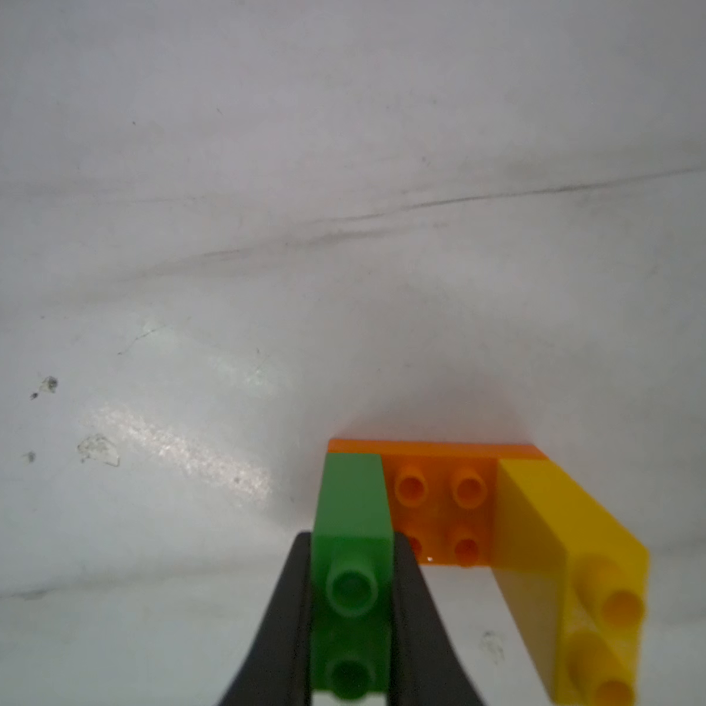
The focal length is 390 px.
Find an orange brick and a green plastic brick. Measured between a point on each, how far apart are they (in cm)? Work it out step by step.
Orange brick: pixel (438, 476), depth ≈ 10.5 cm
Green plastic brick: pixel (352, 538), depth ≈ 7.2 cm
Gap across the image ≈ 2.3 cm
Depth gap = 10.5 − 7.2 = 3.3 cm
Straight-line distance = √(gap across the image² + depth gap²) = √(2.3² + 3.3²) = 4.0 cm
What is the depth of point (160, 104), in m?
0.111
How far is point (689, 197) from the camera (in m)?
0.112
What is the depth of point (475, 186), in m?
0.113
